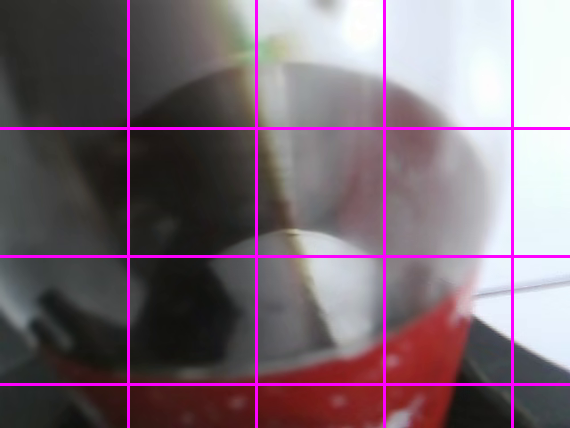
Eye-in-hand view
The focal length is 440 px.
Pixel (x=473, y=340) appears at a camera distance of 8 cm.
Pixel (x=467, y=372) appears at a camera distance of 7 cm.
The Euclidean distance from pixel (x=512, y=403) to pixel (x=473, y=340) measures 2 cm.
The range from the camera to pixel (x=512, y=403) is 6 cm.
